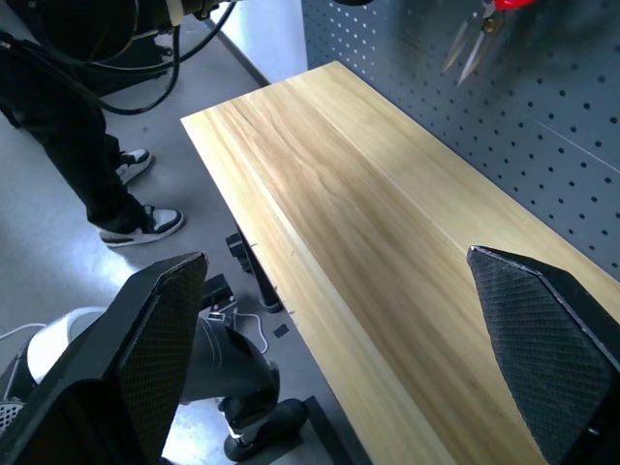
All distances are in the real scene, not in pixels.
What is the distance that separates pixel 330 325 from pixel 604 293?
264mm

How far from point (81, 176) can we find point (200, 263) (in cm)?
121.0

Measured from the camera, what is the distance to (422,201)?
0.459 m

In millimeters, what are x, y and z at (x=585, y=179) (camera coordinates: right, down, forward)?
(282, -49, 374)

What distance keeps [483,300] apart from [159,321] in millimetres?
79

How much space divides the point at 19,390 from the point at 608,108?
52.2 centimetres

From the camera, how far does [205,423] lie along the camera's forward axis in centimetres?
95.3

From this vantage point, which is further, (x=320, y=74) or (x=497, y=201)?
(x=320, y=74)

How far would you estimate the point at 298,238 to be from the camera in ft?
1.462

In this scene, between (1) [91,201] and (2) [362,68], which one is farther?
(1) [91,201]

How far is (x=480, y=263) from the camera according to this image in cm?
9.9

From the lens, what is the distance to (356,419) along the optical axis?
1.052ft

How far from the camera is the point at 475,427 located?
30.4cm

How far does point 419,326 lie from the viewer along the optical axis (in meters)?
0.362

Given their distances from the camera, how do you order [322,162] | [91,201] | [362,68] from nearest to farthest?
[322,162] → [362,68] → [91,201]

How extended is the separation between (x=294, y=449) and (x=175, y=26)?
0.931m

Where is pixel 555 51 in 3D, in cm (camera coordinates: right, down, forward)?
(22.7, -15.9, 33.7)

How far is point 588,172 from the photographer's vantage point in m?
0.368

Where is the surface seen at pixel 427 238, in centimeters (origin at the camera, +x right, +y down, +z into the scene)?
(13.9, 1.1, 42.3)

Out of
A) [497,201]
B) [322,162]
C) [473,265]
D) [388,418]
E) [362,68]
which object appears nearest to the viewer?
[473,265]

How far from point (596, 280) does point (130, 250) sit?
1353 millimetres

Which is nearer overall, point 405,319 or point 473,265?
point 473,265

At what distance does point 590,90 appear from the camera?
0.327m
